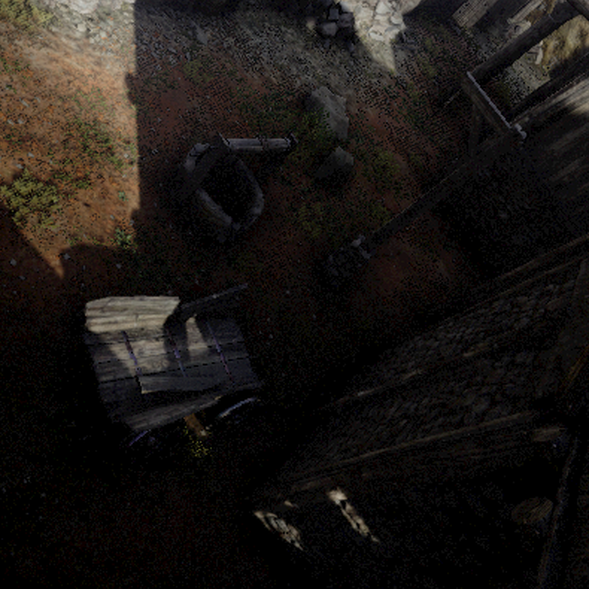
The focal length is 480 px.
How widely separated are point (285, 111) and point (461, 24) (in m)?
18.2

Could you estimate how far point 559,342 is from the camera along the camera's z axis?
6.31 metres

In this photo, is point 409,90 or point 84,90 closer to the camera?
point 84,90

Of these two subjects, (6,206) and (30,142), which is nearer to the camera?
(6,206)

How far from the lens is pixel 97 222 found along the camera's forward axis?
29.1 ft

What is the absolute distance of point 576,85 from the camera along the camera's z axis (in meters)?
14.7

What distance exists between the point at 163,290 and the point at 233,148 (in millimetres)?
2922

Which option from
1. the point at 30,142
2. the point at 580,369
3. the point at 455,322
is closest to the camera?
the point at 580,369

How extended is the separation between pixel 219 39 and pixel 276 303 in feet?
26.1

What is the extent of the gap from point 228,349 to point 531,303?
5102 millimetres

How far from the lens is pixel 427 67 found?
21207 mm

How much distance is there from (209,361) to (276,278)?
12.0 ft

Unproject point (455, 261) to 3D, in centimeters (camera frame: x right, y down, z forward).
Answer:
(491, -87, 1633)

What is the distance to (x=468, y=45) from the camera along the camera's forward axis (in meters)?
26.6

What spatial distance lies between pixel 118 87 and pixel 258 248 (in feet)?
15.3

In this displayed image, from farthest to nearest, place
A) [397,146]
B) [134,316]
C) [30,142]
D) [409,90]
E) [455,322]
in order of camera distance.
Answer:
1. [409,90]
2. [397,146]
3. [455,322]
4. [30,142]
5. [134,316]

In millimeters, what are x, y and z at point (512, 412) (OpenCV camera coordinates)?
(2327, 1330, 5485)

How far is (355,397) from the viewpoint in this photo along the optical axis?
915cm

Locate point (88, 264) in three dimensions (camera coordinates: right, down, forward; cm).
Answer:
(-374, -52, 833)

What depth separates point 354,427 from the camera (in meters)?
8.11

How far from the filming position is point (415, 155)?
17.5 meters

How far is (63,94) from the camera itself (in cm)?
979
